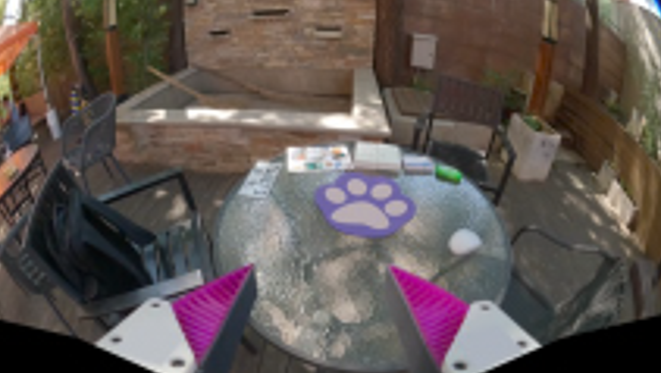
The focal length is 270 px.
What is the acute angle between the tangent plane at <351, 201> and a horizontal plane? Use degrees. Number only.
2
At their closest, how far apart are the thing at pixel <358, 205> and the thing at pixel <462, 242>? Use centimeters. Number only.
12
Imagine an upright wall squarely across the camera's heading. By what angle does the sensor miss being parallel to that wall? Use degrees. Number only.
36
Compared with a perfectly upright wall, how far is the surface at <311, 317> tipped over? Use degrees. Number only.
90
